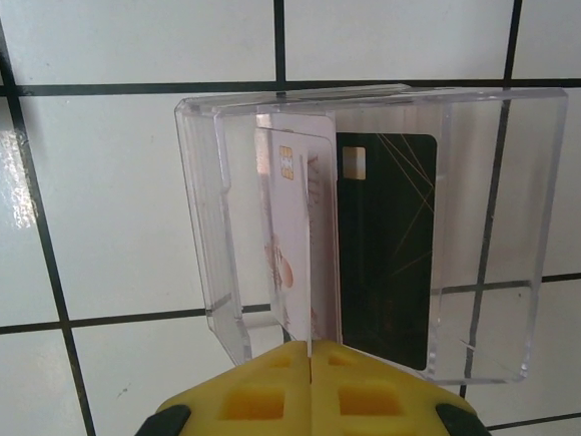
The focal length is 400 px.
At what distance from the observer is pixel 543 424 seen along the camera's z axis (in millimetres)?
242

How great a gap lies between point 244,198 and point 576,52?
0.525 feet

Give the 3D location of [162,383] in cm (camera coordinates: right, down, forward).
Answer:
(-6.2, 8.1, 19.5)

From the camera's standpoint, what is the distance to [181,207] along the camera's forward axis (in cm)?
16.9

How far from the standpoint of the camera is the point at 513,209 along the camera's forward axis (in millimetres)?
191

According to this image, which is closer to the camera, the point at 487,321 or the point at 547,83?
the point at 547,83

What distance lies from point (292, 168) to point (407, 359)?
81 millimetres

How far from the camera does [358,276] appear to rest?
14.4 cm

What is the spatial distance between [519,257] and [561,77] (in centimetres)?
8.8

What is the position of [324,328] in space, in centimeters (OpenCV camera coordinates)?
(1.0, 3.4, 12.2)

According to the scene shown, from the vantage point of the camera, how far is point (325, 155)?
0.11 metres

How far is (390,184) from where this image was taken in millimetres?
127

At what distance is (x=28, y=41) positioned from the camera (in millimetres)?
143

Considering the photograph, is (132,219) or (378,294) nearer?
(378,294)

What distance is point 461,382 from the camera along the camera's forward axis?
21.1cm

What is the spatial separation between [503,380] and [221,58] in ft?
0.73

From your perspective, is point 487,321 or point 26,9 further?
point 487,321
